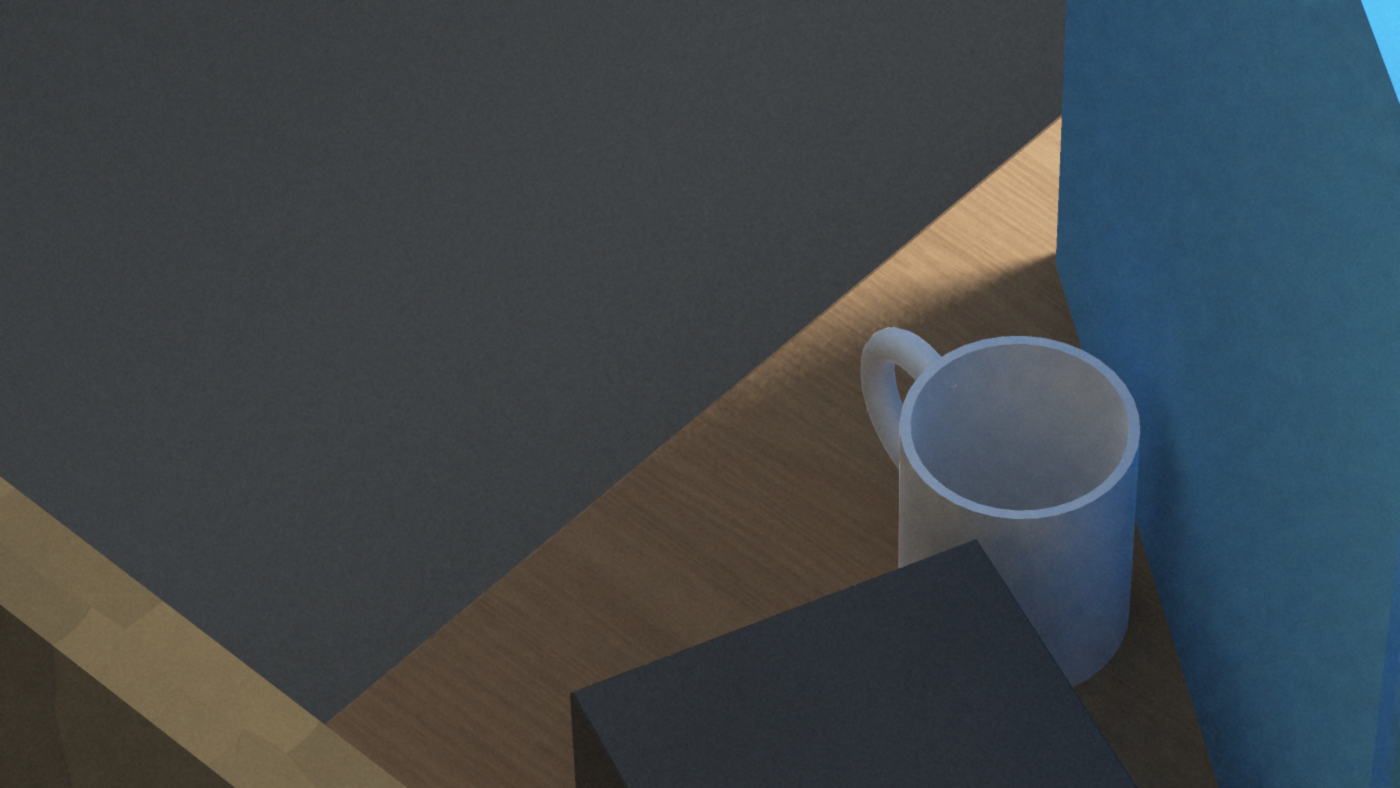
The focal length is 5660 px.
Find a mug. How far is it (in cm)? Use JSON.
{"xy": [1018, 457], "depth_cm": 162.0}
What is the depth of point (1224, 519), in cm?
151.3
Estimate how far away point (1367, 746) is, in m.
1.380
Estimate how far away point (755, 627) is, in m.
1.506
